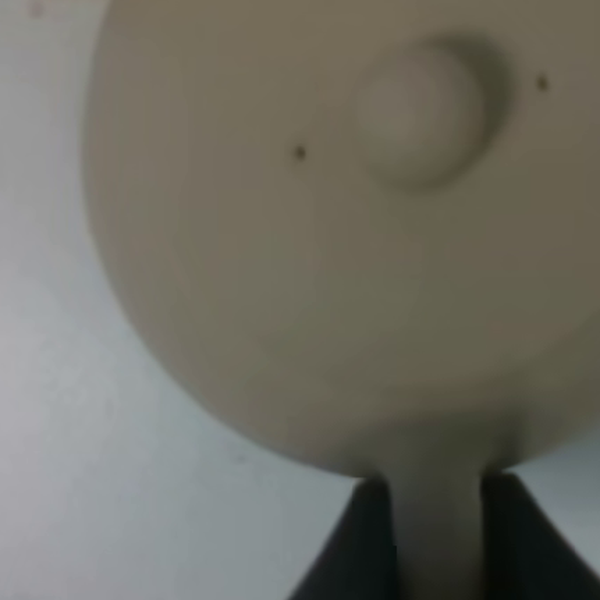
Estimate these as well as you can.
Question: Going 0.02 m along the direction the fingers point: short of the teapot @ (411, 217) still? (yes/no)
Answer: Yes.

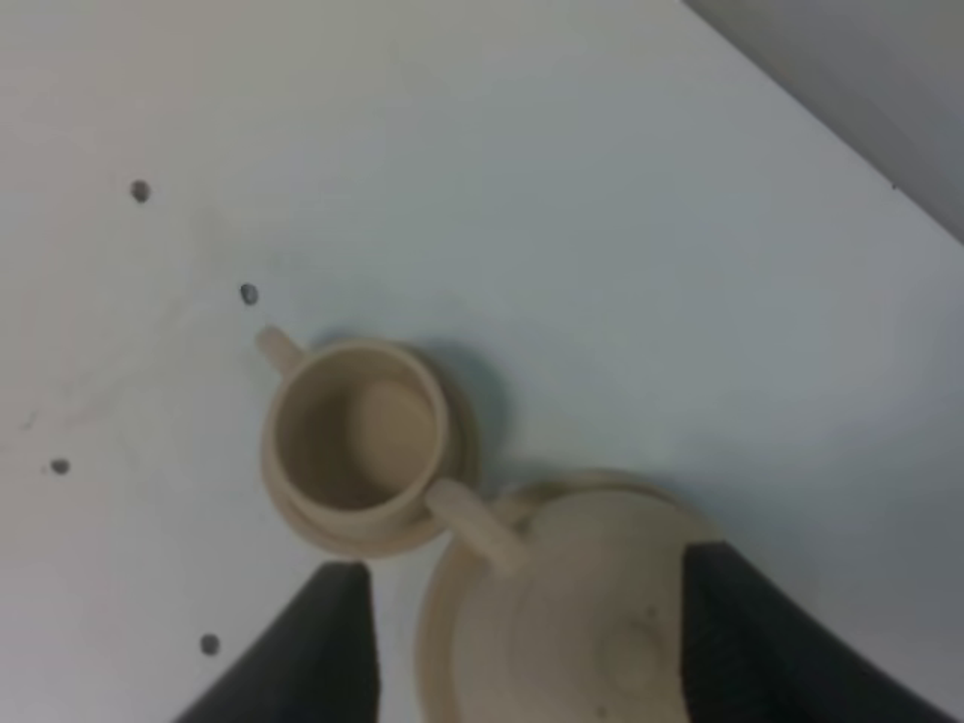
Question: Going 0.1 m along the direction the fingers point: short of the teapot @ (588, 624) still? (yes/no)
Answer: No.

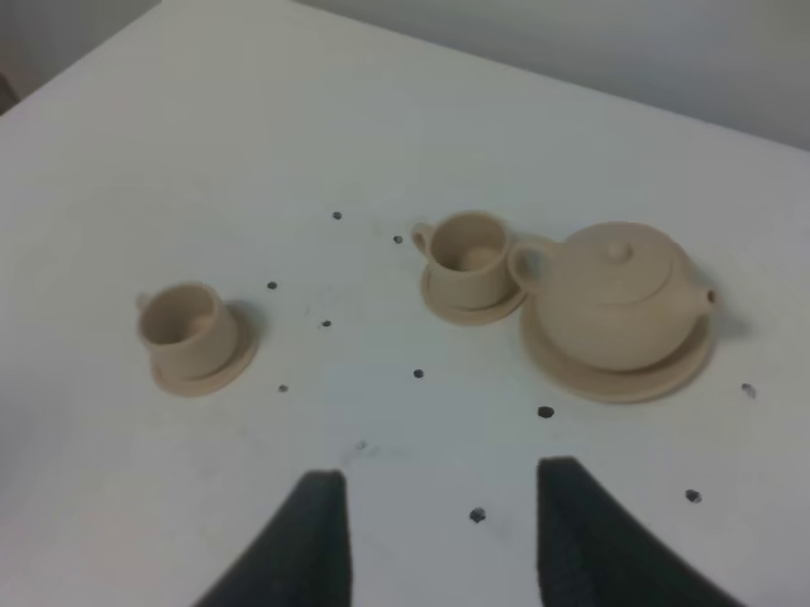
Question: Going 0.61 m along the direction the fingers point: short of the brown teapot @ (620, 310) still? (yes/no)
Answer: No.

